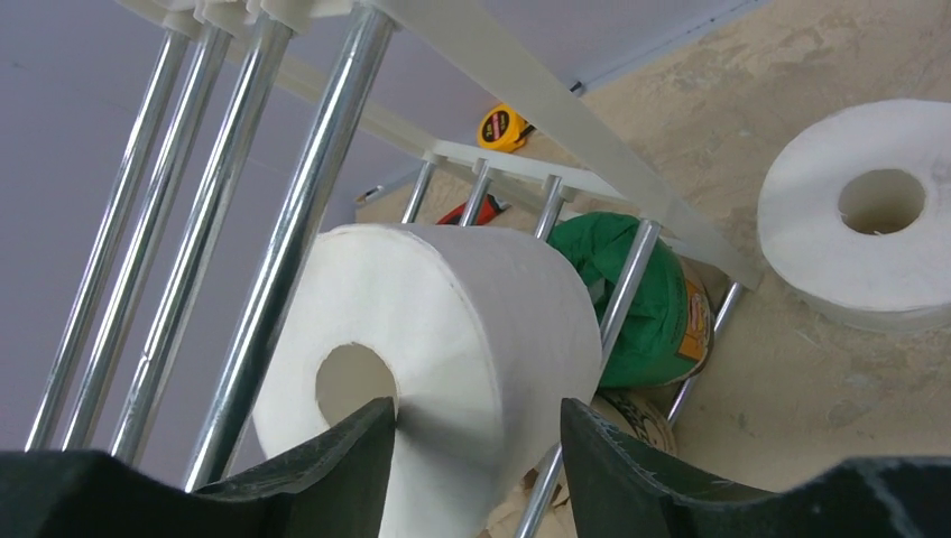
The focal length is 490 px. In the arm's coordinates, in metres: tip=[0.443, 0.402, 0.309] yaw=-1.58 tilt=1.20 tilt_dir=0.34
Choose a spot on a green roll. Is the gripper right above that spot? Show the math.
Green roll: at (658, 353)
Where the gripper would land: (476, 395)
Offset right in the picture ≈ -0.002 m
Offset up in the picture ≈ 0.031 m
Picture right, in the arm's axes = (cos(yaw), sin(yaw)) = (cos(-1.58), sin(-1.58)) = (-0.009, -1.000)
Picture up, in the arm's axes = (-sin(yaw), cos(yaw)) = (1.000, -0.009)
Move = offset right · picture right + offset up · picture up = -0.002 · (-0.009, -1.000) + 0.031 · (1.000, -0.009) = (0.031, 0.002) m
New position = tip + move = (0.443, 0.402) + (0.031, 0.002) = (0.474, 0.404) m
Length of the move = √(0.031² + 0.002²) = 0.031 m
Lined up (within 0.02 m)? 0.031 ≥ 0.02, so no
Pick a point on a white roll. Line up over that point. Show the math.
White roll: at (441, 316)
Where the gripper would land: (476, 395)
Offset right in the picture ≈ 0.003 m
Offset up in the picture ≈ 0.020 m
Picture right, in the arm's axes = (cos(yaw), sin(yaw)) = (cos(-1.58), sin(-1.58)) = (-0.009, -1.000)
Picture up, in the arm's axes = (-sin(yaw), cos(yaw)) = (1.000, -0.009)
Move = offset right · picture right + offset up · picture up = 0.003 · (-0.009, -1.000) + 0.020 · (1.000, -0.009) = (0.020, -0.003) m
New position = tip + move = (0.443, 0.402) + (0.020, -0.003) = (0.463, 0.399) m
Length of the move = √(0.020² + (-0.003)²) = 0.02022 m
Lined up to begin with (within 0.02 m)? 0.02022 ≥ 0.02, so no
